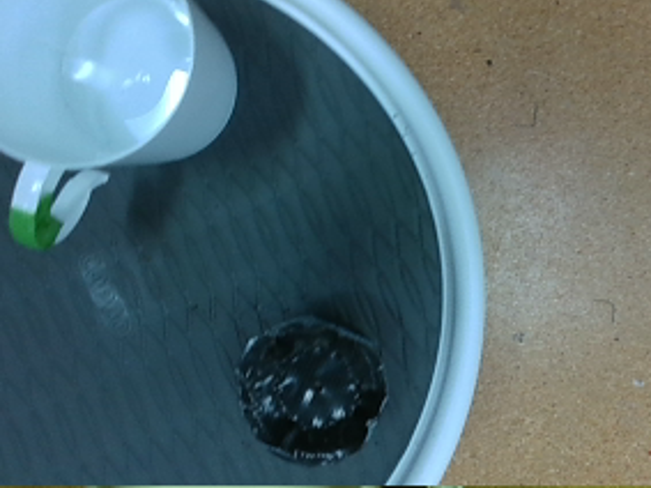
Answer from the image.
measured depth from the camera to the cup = 10.9 inches.
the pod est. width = 2.0 inches.
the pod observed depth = 9.8 inches.
